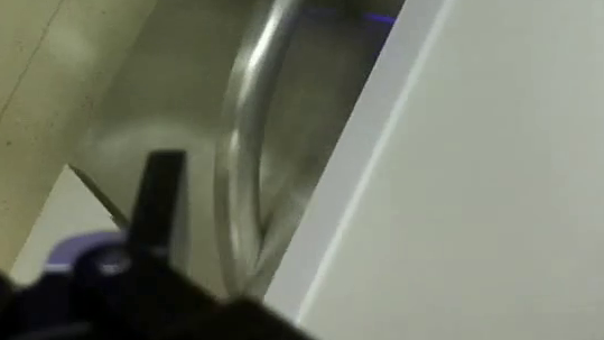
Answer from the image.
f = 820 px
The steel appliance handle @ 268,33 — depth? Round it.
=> 0.42 metres
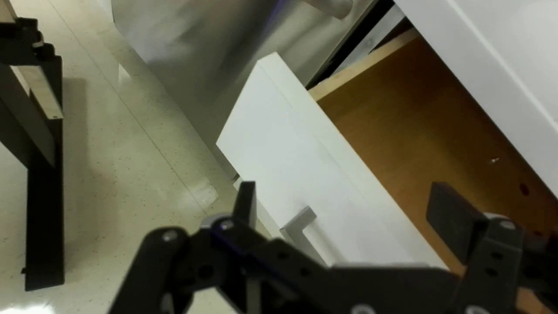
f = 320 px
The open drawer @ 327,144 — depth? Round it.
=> 0.23 metres
